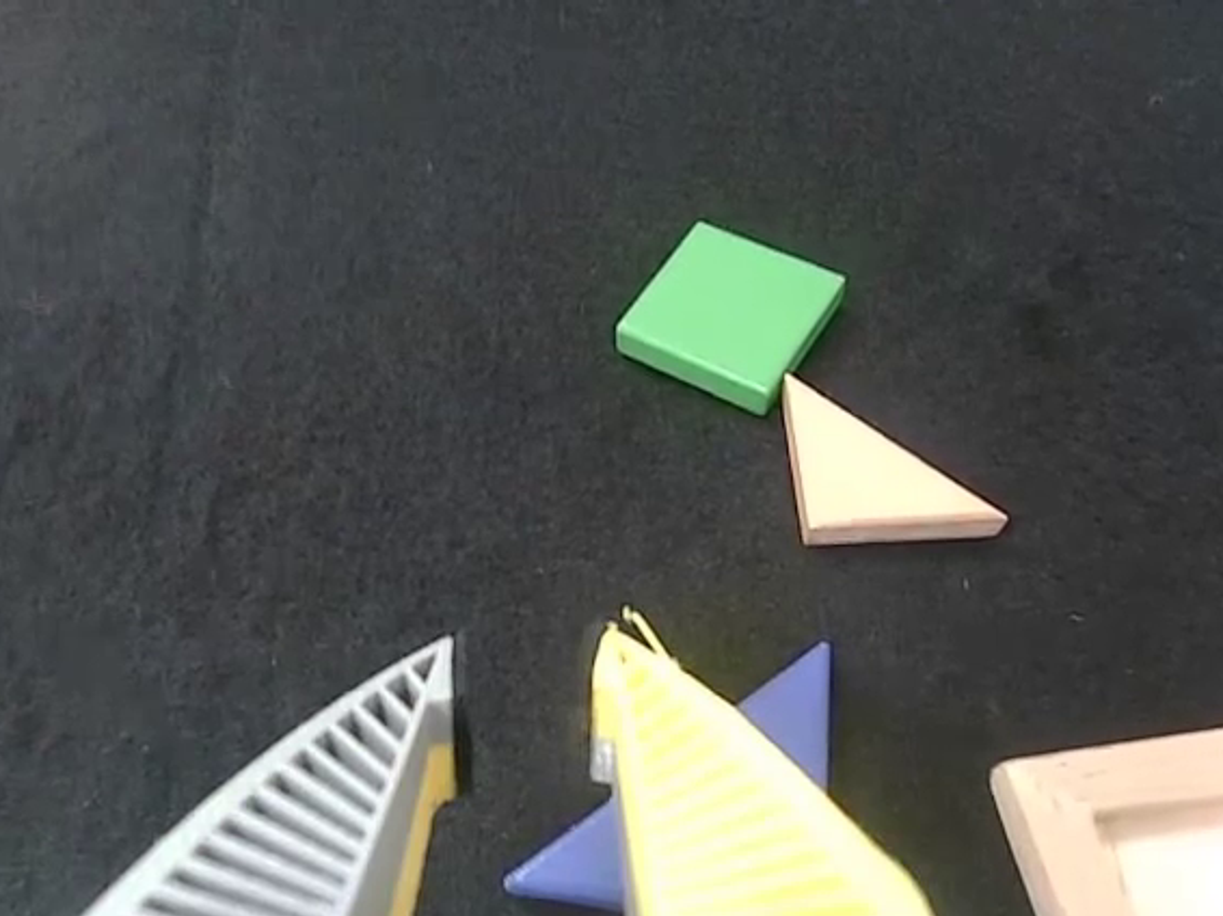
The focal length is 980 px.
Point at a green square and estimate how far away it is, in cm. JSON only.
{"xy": [731, 318], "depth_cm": 20.2}
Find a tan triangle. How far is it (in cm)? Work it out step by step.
Pixel: (884, 489)
Edge pixels: (834, 545), (899, 445)
Size in pixels = sqrt((899 - 834)^2 + (545 - 445)^2) = 119 px
Actual size: about 2.2 cm
Distance from the camera = focal length * actual size / size in pixels = 980 * 2.2 / 119 = 18.1 cm
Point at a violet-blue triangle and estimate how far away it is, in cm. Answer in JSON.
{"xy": [791, 716], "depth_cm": 15.6}
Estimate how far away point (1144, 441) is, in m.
0.186
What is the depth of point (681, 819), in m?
0.100
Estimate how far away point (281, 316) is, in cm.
22.5
